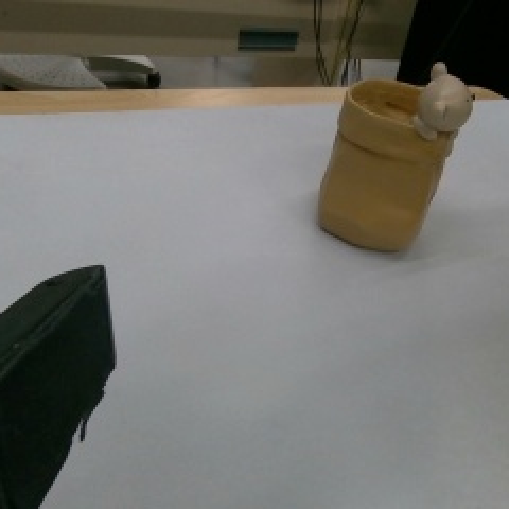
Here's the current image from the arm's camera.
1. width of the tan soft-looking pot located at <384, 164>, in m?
Approximately 0.061 metres.
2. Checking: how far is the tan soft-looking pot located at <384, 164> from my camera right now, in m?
Approximately 0.246 metres.
